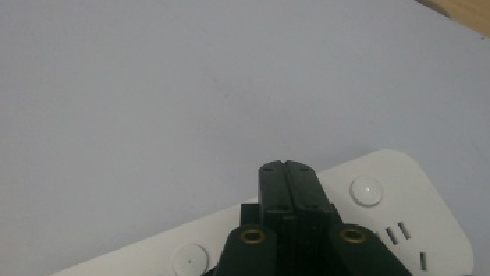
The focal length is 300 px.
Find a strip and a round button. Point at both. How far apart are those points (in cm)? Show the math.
Strip: pixel (407, 209), depth ≈ 13.5 cm
Round button: pixel (365, 190), depth ≈ 13.7 cm
Difference in the image plane ≈ 2.0 cm
Depth difference = 13.7 - 13.5 = 0.2 cm
Distance = √(difference in the image plane² + depth difference²) = √(2.0² + 0.2²) = 2.0 cm
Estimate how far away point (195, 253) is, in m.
0.126
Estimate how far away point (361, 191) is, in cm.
13.7
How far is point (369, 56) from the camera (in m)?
0.211
